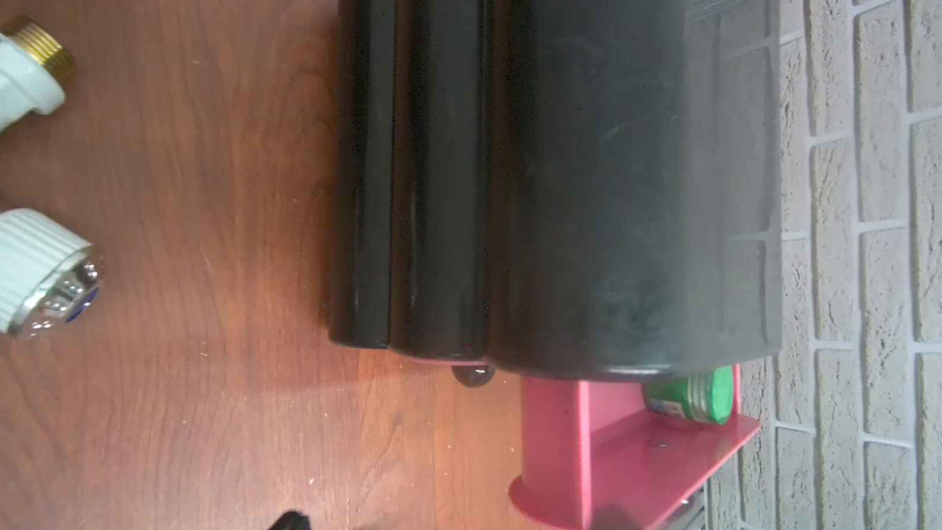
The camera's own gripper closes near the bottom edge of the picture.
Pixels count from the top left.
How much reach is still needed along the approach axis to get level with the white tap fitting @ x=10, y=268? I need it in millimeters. About 53 mm.
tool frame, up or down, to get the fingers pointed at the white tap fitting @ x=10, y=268 Move up.
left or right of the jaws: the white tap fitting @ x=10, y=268 Looks like left.
